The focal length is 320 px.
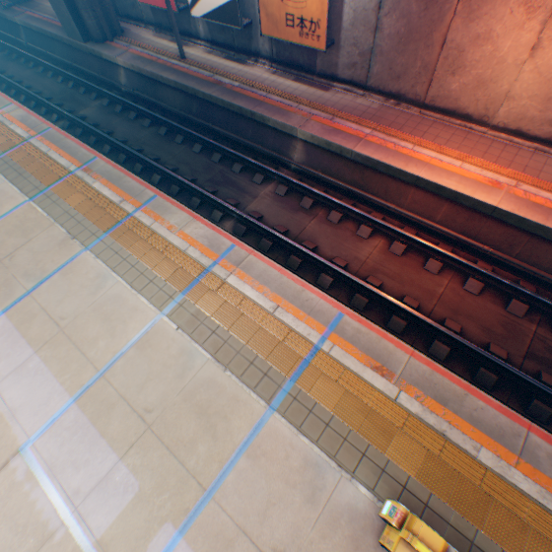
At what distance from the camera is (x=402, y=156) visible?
8.99m

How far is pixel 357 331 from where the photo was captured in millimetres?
6368

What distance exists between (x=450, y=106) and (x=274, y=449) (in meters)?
10.3

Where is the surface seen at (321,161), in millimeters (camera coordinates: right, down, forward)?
(1484, -3760, 10196)

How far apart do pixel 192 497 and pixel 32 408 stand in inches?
138

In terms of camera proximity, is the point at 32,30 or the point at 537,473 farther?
the point at 32,30

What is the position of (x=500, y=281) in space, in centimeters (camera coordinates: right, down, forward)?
(541, 12, 776)

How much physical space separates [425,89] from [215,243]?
25.9 feet

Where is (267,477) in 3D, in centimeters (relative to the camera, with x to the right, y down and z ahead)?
(-14, 321, 516)

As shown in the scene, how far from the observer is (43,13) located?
17307 mm

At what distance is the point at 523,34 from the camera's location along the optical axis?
7.31 m

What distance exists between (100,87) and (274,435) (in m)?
17.3

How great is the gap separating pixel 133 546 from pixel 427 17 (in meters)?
12.9

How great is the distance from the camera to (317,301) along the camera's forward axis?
22.2 feet

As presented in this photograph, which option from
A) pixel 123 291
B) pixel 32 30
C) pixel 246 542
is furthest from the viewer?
pixel 32 30

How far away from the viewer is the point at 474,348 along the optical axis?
6919mm

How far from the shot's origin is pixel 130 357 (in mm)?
6326

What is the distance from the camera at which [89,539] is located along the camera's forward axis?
488 cm

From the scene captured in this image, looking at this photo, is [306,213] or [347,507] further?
[306,213]

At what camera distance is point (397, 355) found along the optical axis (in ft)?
20.0

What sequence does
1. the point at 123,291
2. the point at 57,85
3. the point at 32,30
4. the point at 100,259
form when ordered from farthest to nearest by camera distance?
the point at 32,30 > the point at 57,85 > the point at 100,259 > the point at 123,291

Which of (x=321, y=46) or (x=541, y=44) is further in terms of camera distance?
(x=321, y=46)

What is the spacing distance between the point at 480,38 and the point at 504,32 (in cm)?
50
